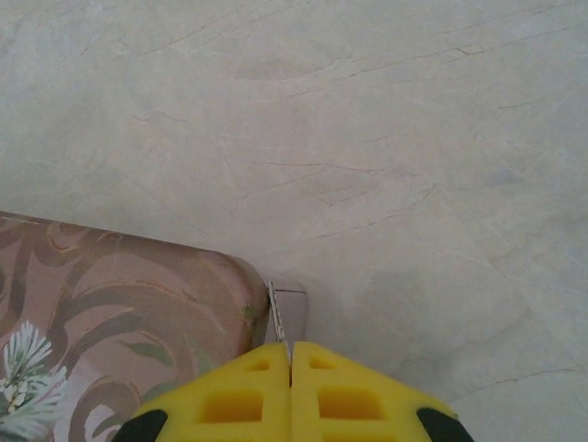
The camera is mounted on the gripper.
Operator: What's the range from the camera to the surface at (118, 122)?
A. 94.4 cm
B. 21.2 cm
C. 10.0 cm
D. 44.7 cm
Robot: B.
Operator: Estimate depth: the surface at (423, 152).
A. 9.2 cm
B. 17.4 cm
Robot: B.
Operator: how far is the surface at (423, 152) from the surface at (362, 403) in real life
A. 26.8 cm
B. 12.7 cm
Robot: B.
